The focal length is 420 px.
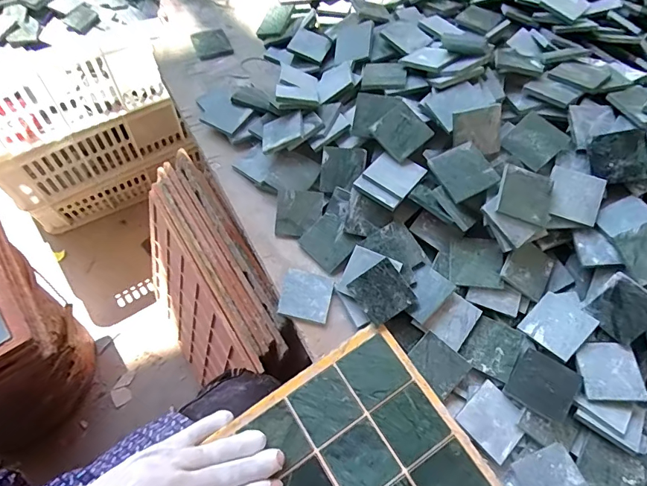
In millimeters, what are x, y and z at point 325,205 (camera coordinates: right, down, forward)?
(2, -41, 449)

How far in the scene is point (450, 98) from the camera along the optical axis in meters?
0.434

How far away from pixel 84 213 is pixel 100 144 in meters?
0.184

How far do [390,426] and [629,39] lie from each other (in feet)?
1.770

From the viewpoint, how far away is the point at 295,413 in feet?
1.199

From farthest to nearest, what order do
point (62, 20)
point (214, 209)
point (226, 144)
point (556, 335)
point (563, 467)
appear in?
point (62, 20) > point (214, 209) > point (226, 144) > point (556, 335) > point (563, 467)

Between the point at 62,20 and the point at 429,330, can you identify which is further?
the point at 62,20

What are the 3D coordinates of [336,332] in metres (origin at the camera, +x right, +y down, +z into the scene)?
(0.013, 0.087, 0.405)

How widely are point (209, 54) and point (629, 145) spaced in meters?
0.493

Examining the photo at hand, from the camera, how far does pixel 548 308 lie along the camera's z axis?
0.394 meters

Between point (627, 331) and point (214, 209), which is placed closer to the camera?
point (627, 331)

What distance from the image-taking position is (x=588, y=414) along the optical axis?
351 mm

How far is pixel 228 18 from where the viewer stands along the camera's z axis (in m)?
0.591

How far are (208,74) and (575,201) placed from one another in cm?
45.2

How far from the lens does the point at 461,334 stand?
38.9 centimetres

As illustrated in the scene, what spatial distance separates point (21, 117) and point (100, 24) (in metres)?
0.201

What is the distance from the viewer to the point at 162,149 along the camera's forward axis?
848 millimetres

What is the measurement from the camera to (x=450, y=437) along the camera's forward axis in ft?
1.140

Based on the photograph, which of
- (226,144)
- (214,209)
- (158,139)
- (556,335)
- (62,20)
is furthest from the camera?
(158,139)

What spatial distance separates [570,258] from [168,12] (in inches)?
23.03

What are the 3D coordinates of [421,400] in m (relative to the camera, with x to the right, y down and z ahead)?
(0.085, 0.137, 0.362)

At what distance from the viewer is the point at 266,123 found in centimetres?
48.4

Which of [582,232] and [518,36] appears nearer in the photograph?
[582,232]
